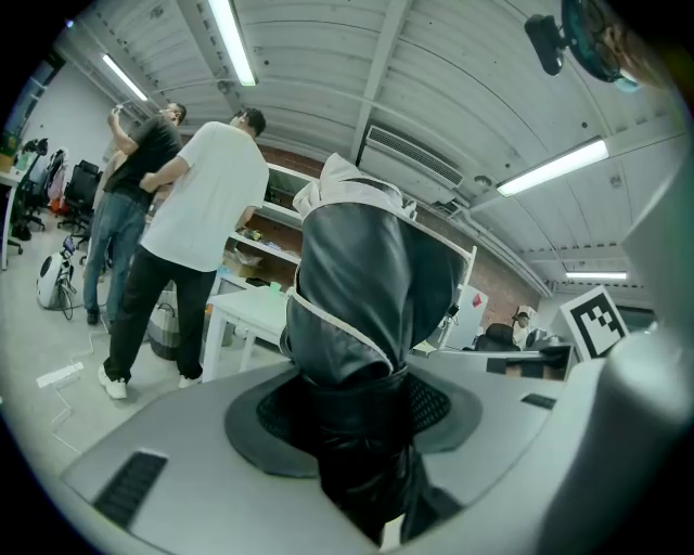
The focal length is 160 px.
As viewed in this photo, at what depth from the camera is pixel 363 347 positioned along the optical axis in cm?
6.6

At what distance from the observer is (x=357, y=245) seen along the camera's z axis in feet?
0.248

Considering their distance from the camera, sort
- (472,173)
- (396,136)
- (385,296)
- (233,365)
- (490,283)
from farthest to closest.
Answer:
(490,283) → (472,173) → (396,136) → (233,365) → (385,296)

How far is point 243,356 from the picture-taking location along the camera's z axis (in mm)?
1021

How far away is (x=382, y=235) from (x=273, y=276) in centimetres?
230.5

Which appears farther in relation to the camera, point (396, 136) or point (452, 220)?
point (452, 220)

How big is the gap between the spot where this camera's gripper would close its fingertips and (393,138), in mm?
2172

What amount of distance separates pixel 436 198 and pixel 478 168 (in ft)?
2.325

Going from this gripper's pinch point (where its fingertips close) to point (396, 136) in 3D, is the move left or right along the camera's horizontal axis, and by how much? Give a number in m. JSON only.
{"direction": "right", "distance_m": 0.512}

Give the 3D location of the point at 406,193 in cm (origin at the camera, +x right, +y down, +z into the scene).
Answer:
(85.1, -124.7, 223.1)

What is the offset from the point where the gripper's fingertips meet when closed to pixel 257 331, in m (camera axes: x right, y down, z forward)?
(-0.353, 0.153, 0.444)

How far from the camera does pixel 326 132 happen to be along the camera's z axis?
1934 mm

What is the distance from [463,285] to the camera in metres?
1.784

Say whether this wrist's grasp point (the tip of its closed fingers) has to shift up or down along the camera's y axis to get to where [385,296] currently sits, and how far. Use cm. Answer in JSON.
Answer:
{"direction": "up", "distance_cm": 4.4}

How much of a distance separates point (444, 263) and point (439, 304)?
2.4 centimetres

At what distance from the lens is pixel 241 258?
152.4 cm

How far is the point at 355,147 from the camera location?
6.146 feet

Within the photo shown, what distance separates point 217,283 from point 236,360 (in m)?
1.326

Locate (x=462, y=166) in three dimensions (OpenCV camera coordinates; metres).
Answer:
(1.466, -1.431, 1.635)

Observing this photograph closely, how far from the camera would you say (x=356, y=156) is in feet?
6.666

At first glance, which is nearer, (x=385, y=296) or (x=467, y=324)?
(x=385, y=296)

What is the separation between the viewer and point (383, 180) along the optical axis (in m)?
2.191

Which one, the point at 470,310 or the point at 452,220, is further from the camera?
the point at 452,220

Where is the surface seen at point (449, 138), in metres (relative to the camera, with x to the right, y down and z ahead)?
(1.100, -1.523, 1.309)

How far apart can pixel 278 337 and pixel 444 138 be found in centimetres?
228.7

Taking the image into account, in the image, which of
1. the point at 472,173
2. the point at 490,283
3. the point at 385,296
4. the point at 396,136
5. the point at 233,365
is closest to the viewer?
the point at 385,296

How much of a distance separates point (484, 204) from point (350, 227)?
109.30 inches
